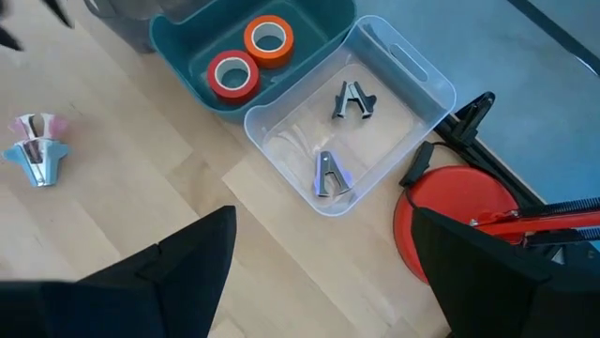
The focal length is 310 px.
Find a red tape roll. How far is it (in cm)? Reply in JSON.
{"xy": [232, 60], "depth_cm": 37.0}
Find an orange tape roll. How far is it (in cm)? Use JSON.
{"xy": [267, 26], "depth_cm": 38.2}
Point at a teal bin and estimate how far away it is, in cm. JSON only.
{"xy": [190, 40], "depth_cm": 36.3}
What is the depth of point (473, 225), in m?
0.304
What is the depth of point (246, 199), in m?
0.365
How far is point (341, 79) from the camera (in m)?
0.396
